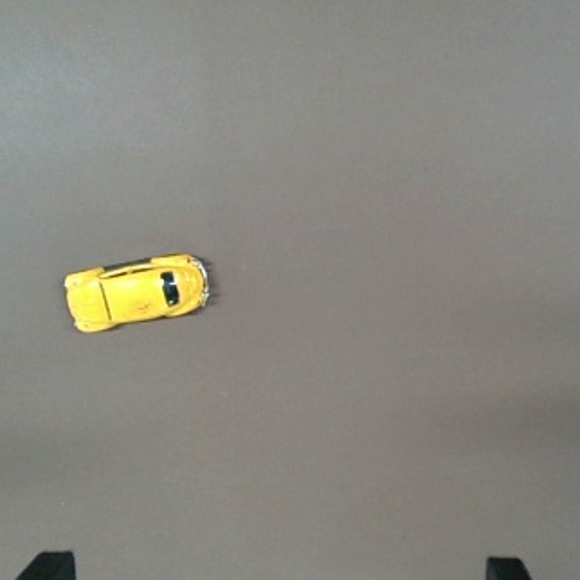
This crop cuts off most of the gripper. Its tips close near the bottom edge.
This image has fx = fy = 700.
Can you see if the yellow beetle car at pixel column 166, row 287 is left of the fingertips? yes
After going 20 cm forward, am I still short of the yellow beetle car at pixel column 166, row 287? yes
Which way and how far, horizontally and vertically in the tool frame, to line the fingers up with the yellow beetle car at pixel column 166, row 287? left: 10.7 cm; up: 4.2 cm
